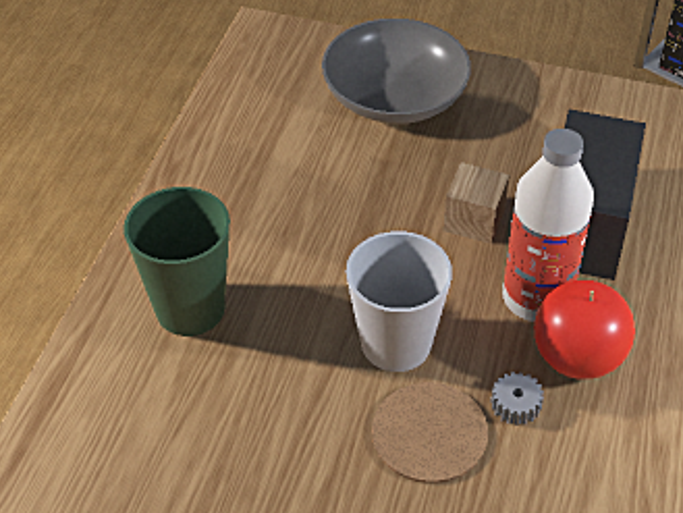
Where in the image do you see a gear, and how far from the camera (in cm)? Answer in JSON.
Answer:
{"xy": [517, 397], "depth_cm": 98.6}

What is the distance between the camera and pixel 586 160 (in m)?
1.073

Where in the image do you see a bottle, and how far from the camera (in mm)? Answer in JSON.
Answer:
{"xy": [549, 225], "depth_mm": 967}

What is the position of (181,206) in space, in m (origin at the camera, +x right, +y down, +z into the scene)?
(-0.132, -0.041, 1.029)

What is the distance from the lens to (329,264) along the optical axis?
43.46 inches

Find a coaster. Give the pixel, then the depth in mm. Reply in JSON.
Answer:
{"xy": [430, 433], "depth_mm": 980}

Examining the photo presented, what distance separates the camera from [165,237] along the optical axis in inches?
41.14

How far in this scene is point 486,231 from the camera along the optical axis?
110.9cm

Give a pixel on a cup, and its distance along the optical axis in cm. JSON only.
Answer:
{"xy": [181, 235], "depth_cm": 105.0}

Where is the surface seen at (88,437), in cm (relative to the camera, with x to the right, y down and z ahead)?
(-20.0, 14.3, 98.7)

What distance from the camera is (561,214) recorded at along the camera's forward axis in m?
0.960

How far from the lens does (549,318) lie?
0.982 meters

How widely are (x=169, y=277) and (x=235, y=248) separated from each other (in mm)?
147

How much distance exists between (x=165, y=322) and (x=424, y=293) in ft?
0.720

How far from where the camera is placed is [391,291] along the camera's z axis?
3.411 feet

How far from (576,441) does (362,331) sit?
0.633 feet

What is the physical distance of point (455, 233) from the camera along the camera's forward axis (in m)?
1.126

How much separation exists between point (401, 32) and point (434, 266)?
0.370m
